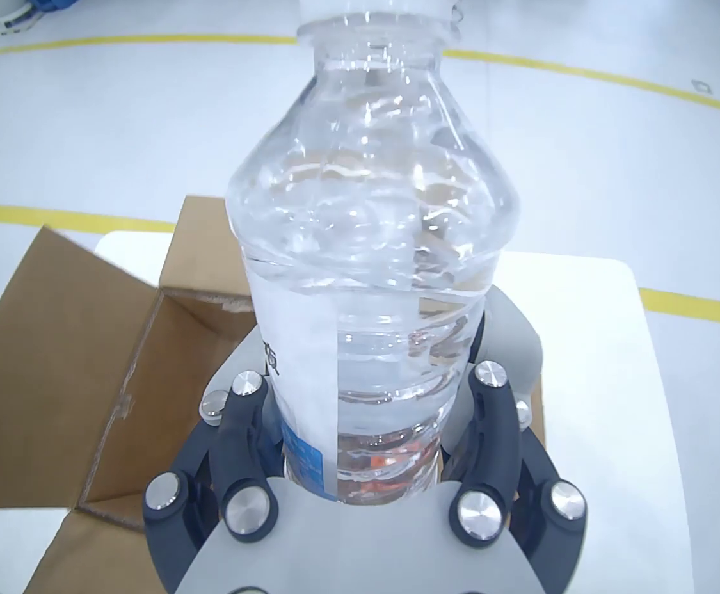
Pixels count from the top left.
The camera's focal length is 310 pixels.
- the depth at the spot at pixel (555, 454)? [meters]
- approximately 0.421 m
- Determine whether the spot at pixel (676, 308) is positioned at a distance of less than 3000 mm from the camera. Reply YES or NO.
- YES
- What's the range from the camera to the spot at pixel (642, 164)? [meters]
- approximately 1.453 m
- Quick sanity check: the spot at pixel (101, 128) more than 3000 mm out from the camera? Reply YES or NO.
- NO
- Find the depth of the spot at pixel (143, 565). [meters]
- approximately 0.249 m
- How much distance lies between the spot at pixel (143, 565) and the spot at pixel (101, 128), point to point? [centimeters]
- approximately 203.4 cm
